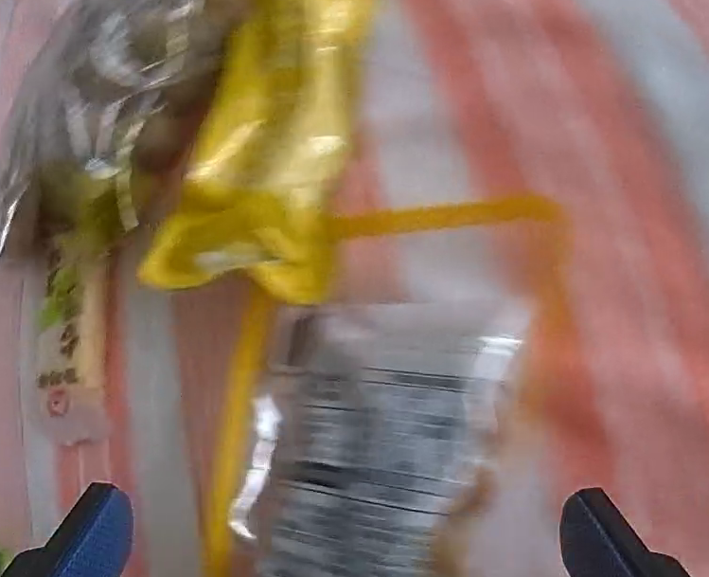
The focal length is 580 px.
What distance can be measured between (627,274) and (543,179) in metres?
0.03

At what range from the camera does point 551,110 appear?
0.452ft

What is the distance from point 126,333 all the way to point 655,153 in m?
0.17

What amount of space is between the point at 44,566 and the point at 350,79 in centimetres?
14.8

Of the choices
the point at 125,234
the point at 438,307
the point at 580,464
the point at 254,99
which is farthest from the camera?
the point at 125,234

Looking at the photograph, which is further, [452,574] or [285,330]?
[285,330]

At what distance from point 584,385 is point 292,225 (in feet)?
0.27

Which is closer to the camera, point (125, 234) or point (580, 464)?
point (580, 464)

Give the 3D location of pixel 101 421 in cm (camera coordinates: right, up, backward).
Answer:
(-8.8, -4.5, -18.6)

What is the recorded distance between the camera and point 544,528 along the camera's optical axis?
0.11 metres

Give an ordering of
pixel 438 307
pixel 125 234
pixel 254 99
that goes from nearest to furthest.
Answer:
pixel 438 307, pixel 254 99, pixel 125 234

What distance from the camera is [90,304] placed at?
0.20 m

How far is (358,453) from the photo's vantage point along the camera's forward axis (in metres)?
0.13

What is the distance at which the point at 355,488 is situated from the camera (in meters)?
0.13

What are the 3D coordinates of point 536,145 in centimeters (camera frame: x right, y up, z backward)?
(4.5, 3.6, -13.7)

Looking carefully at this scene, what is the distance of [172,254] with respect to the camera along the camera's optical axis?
15.9 cm

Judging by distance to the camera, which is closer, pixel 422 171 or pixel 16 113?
pixel 422 171

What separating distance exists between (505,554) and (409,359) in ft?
0.17

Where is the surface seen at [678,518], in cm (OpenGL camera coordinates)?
(6.7, -4.6, -10.0)

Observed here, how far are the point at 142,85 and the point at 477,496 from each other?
15.4 cm

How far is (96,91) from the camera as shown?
6.56 inches

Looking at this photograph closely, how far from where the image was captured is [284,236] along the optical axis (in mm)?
151

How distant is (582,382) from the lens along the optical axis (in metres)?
0.12
